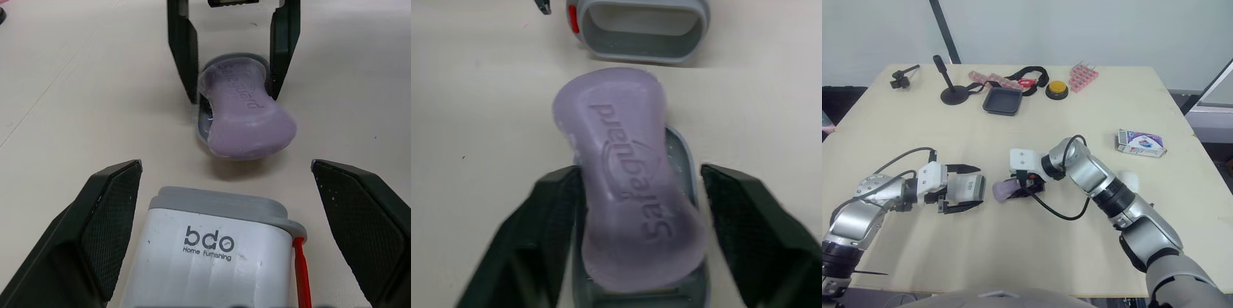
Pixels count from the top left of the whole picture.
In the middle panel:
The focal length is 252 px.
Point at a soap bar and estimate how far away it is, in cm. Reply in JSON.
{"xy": [623, 186], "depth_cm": 8.5}
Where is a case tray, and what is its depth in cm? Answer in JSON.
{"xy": [685, 153], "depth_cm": 11.2}
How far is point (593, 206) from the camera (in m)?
0.089
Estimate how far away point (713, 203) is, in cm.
8.5
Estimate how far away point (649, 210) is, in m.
0.082
